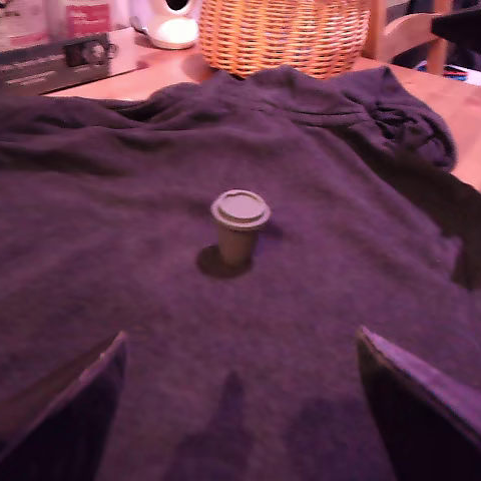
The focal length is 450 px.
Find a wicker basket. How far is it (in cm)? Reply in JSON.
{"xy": [315, 37], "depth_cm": 52.5}
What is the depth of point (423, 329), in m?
0.26
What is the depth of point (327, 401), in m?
0.22
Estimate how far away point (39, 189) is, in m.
0.35
